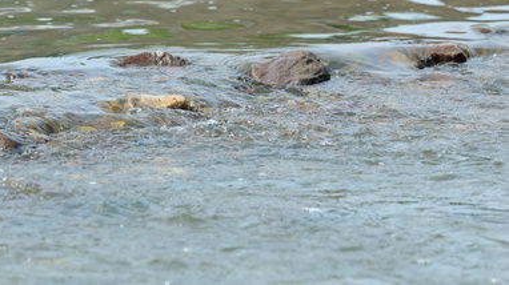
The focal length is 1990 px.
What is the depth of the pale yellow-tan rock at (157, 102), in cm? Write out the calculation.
Edges: (125, 100), (189, 102)
Actual span ≈ 38.8 cm
Span in the image = √((189 - 125)² + (102 - 100)²) = 64 px
Distance from the camera = focal length · actual span / span in the image = 1990 · 38.8 / 64 = 1206.4 cm
